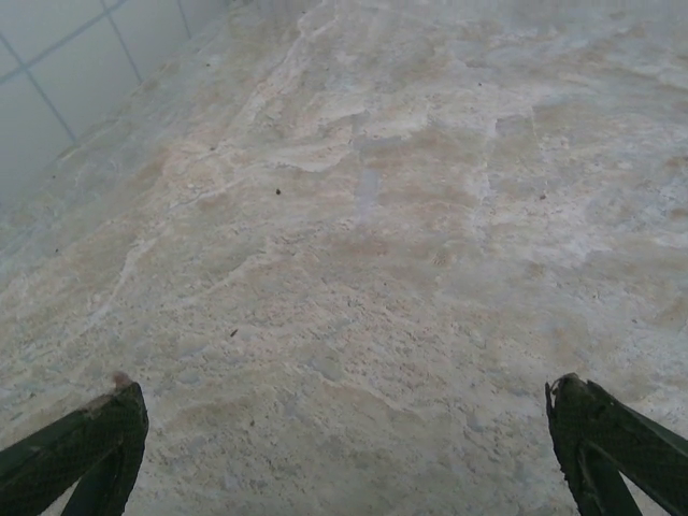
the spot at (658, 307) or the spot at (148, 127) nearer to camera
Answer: The spot at (658, 307).
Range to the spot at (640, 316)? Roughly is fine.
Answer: 14 cm.
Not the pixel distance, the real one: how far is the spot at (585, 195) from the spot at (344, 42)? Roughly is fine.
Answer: 20 cm.
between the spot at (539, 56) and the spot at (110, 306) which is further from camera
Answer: The spot at (539, 56).
